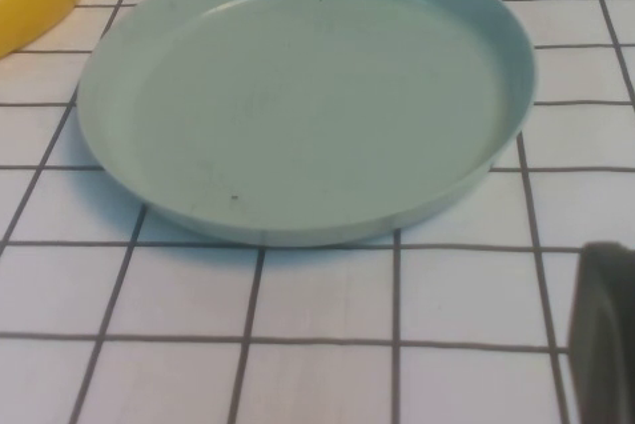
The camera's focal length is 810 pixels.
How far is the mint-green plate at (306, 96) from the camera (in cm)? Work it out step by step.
True size ≈ 19.6 cm
Edge pixels: (77, 117), (535, 78)
Size in pixels = sqrt((535 - 77)^2 + (117 - 78)^2) = 460 px
Depth = focal length * true size / size in pixels = 810 * 19.6 / 460 = 34.5 cm
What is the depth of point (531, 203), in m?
0.317
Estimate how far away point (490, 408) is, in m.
0.253
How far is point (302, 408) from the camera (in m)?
0.258
